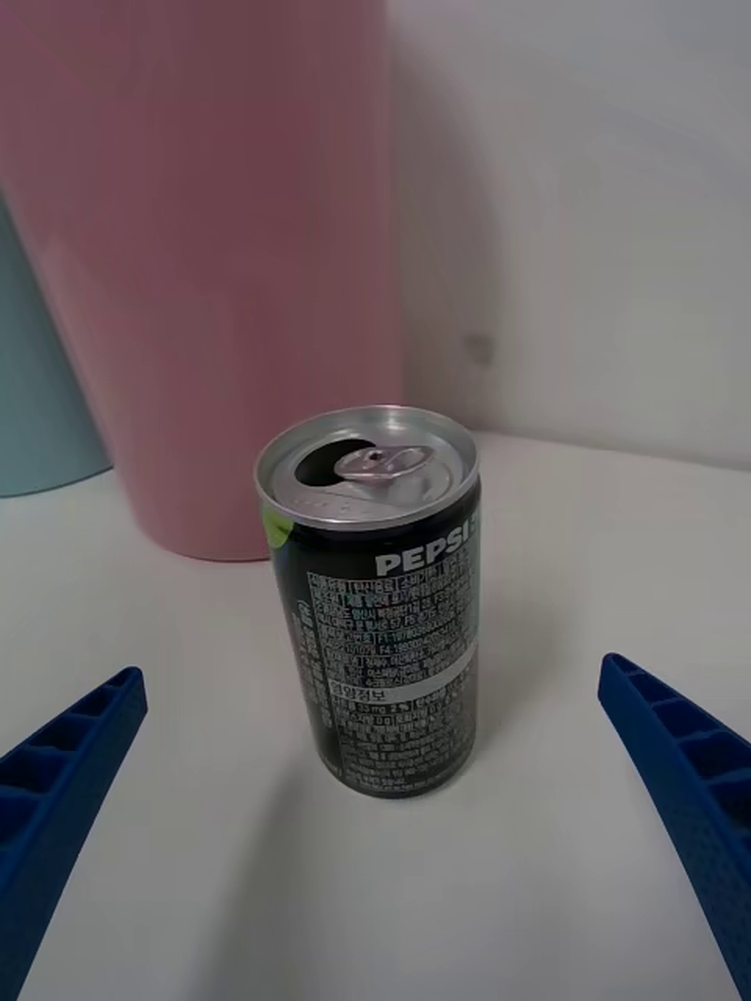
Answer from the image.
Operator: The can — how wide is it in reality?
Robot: Around 48mm across.
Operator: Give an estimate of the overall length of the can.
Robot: It's 112mm long.
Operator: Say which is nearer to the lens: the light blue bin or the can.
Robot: Closer: the can
